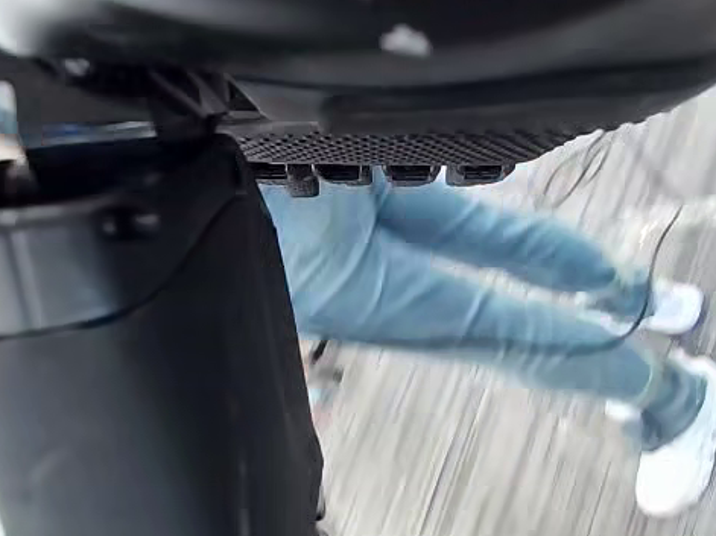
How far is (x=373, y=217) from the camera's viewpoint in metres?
0.556

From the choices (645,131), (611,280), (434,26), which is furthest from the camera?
(645,131)

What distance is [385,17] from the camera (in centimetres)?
4.4

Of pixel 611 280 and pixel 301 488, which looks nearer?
pixel 301 488

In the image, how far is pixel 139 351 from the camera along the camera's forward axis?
4.9cm

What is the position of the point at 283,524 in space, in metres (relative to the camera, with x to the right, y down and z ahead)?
(-0.011, 0.038, 0.068)

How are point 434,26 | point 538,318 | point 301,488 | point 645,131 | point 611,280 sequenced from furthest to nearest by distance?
point 645,131 → point 611,280 → point 538,318 → point 301,488 → point 434,26

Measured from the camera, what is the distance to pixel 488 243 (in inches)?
25.91

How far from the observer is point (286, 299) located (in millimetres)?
79

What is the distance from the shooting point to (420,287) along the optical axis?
0.558m

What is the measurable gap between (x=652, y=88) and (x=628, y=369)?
2.367 feet

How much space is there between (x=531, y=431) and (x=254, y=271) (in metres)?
1.151

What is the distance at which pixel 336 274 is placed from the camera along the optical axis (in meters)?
0.521

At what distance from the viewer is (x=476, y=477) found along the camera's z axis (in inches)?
45.81

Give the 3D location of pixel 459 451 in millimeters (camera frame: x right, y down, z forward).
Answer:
(280, 506, 1262)

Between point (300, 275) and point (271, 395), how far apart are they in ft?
1.472

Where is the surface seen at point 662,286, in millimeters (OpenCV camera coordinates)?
(555, 34, 857)

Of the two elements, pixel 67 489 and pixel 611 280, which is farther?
pixel 611 280

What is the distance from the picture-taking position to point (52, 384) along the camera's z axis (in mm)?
48

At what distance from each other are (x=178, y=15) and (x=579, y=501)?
3.541 ft

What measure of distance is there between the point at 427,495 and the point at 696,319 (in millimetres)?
828

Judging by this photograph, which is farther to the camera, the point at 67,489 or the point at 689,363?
the point at 689,363
